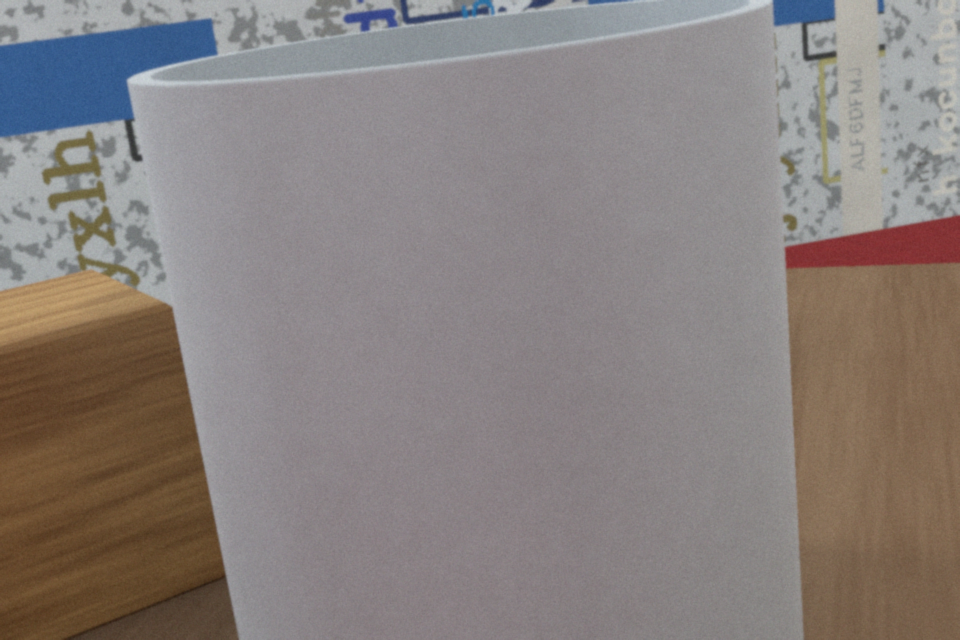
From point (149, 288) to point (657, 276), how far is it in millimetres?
536

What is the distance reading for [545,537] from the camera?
148mm

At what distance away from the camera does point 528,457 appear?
145 millimetres

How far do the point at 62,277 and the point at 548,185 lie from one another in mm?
155

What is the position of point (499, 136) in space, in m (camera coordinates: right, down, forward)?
(0.002, -0.020, 0.134)

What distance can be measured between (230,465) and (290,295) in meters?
0.03

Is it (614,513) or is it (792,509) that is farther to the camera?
(792,509)

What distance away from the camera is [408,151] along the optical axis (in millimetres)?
134

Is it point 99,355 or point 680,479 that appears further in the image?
point 99,355

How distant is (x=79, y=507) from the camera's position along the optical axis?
222mm

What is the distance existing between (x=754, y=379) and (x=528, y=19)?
86mm

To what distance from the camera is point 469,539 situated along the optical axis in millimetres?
148

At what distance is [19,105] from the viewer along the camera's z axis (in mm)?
605

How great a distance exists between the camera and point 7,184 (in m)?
0.61

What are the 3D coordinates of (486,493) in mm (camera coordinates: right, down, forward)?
(1, 21, 146)

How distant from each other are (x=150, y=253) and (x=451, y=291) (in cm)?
52.9

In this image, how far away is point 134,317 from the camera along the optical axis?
0.729 feet

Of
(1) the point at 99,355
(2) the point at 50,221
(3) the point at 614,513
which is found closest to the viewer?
(3) the point at 614,513

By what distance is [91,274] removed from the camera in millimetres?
257

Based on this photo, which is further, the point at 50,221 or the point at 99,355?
the point at 50,221

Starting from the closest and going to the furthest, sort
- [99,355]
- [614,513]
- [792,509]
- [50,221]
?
[614,513], [792,509], [99,355], [50,221]

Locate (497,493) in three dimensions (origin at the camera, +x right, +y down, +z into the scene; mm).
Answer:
(2, 21, 146)

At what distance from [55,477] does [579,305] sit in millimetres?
121
